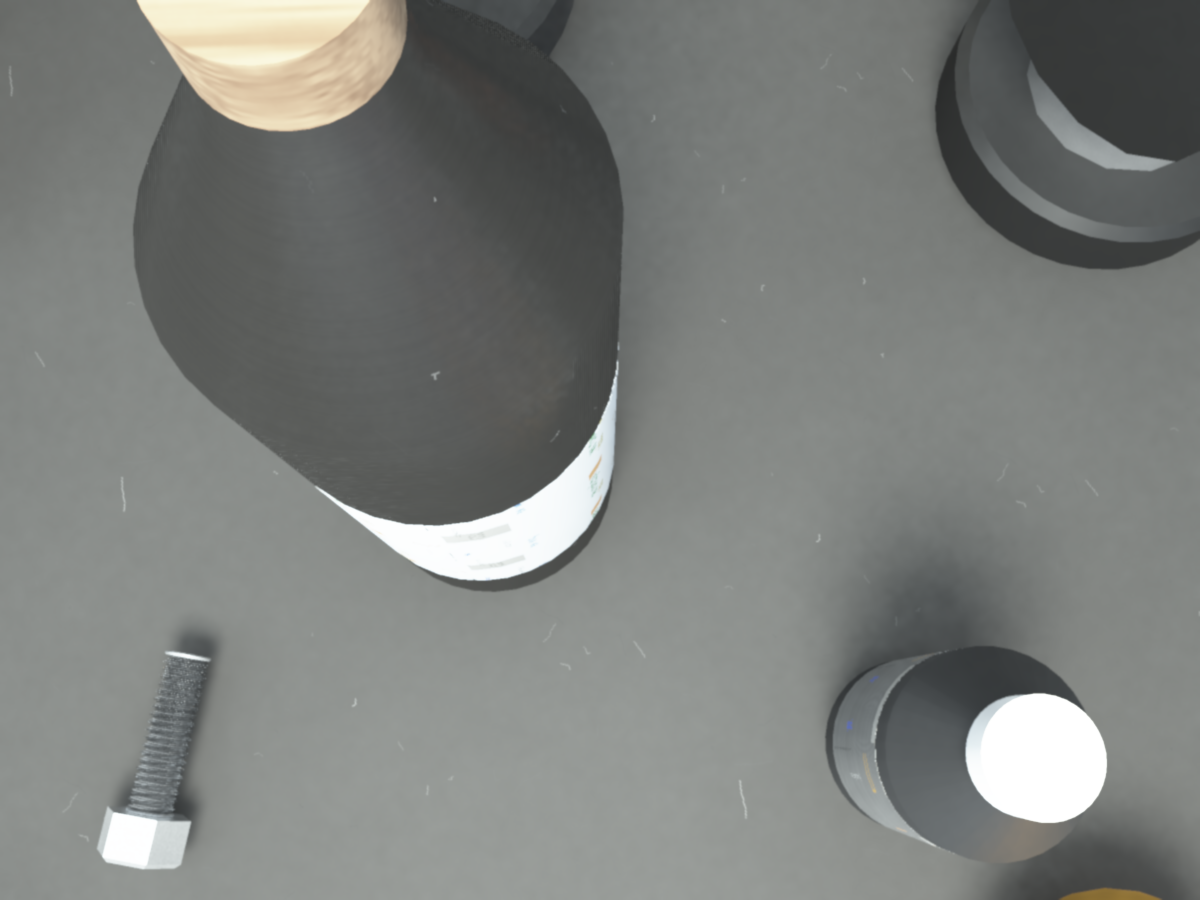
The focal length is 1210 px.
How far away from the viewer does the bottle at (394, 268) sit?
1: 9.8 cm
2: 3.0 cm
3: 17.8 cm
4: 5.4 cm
3: 17.8 cm
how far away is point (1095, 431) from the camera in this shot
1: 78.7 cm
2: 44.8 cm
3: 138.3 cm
2: 44.8 cm
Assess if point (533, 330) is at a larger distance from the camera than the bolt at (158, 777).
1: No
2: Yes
1: No
